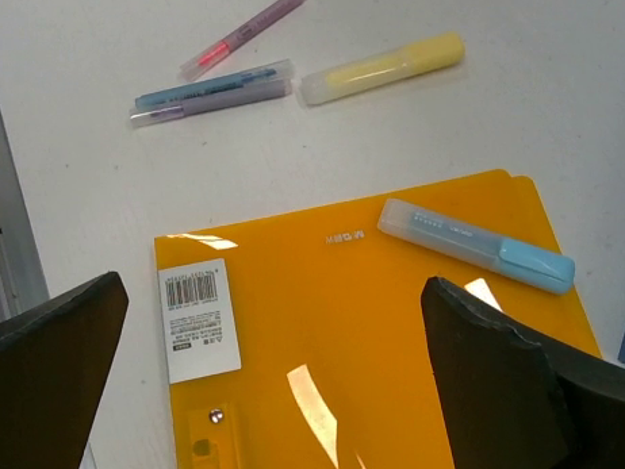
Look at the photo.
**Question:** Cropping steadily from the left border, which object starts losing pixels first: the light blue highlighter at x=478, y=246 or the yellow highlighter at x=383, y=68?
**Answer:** the yellow highlighter

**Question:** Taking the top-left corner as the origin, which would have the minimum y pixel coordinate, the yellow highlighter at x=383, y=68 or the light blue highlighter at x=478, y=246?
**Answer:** the yellow highlighter

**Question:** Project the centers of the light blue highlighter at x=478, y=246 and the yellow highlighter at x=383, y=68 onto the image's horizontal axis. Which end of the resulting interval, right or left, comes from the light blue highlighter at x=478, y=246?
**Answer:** right

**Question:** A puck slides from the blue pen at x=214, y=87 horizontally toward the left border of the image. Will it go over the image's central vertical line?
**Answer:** no

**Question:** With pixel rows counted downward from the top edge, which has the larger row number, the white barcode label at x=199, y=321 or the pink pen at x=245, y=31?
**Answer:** the white barcode label

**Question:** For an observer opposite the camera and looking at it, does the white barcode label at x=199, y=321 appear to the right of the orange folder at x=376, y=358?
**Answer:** yes

